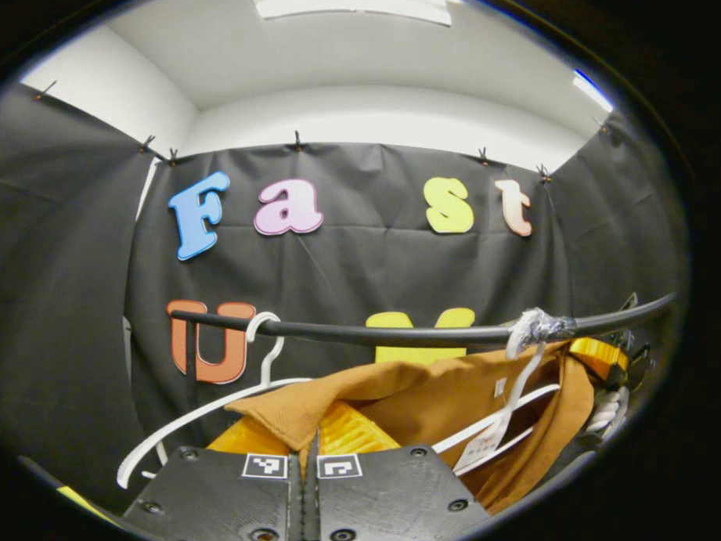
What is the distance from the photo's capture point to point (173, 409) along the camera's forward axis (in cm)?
51.9

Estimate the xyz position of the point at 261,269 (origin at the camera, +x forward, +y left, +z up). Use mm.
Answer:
(652, 269, 3)

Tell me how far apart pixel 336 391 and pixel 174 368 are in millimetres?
740

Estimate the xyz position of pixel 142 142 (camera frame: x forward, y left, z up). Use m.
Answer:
(0.545, 0.752, 0.560)

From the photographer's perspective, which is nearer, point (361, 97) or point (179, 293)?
point (179, 293)

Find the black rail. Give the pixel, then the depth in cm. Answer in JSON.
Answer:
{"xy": [416, 333], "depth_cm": 17.3}

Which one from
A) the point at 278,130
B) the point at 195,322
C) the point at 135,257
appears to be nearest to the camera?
the point at 195,322

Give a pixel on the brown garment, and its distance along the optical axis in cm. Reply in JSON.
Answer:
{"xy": [431, 399], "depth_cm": 15.7}

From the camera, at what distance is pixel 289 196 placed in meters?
0.707

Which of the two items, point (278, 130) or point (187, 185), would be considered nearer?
point (187, 185)

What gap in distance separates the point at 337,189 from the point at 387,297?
398mm

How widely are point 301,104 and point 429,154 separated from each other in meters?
0.999

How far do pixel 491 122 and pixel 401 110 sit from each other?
0.651 m

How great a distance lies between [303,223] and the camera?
695mm

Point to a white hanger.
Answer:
[513, 402]

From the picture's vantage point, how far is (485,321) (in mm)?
707

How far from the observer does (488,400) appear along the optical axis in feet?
0.561

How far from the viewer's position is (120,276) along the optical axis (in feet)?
1.602

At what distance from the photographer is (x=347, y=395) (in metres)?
0.122

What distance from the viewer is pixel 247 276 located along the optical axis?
0.643 m
